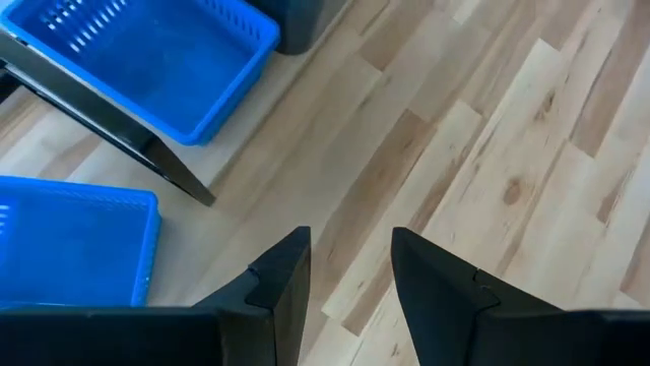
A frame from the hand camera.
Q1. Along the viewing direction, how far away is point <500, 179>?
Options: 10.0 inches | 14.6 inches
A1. 14.6 inches

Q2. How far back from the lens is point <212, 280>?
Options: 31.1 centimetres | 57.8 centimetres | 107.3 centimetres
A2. 31.1 centimetres

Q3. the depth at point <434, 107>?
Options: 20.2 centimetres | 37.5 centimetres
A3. 37.5 centimetres

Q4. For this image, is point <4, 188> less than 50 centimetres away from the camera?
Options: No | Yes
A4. Yes

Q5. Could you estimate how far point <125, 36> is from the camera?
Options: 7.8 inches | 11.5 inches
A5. 11.5 inches

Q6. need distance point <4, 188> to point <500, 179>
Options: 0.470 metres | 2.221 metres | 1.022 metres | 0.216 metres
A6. 0.470 metres

